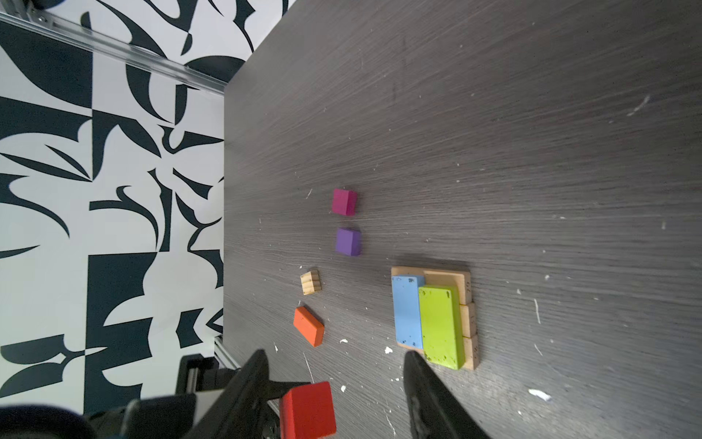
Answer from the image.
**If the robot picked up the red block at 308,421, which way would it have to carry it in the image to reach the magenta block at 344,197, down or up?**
up

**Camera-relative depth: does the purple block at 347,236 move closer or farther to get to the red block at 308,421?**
closer

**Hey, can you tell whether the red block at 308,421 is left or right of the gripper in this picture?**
left

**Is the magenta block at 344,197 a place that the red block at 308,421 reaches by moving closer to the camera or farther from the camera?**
farther

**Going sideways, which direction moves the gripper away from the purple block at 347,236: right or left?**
left

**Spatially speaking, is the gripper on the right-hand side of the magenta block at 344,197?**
no

